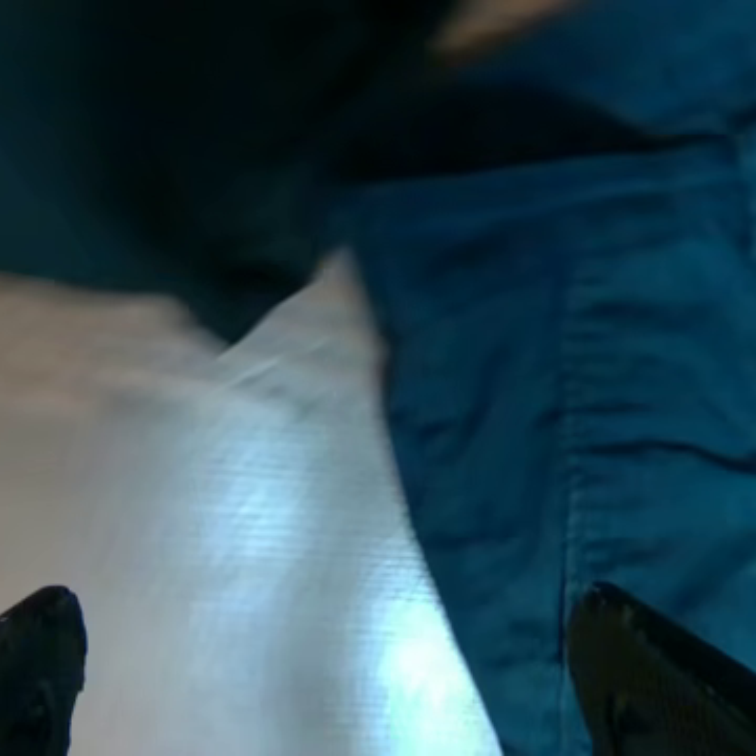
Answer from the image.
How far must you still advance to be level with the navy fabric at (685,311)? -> 0.127 meters
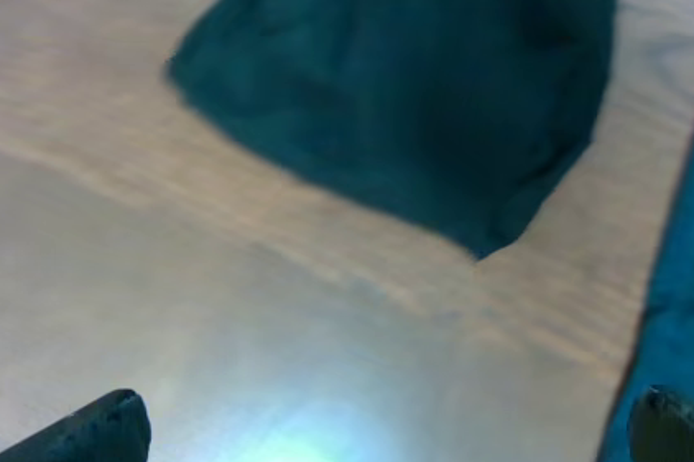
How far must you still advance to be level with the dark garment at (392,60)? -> 0.325 meters
